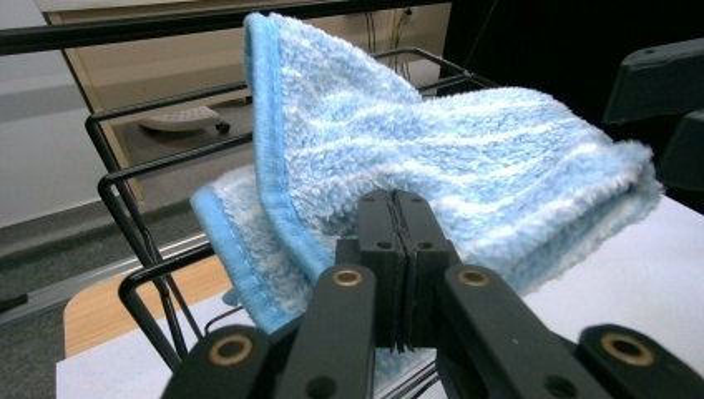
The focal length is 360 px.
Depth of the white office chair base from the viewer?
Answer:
Around 166.9 centimeters.
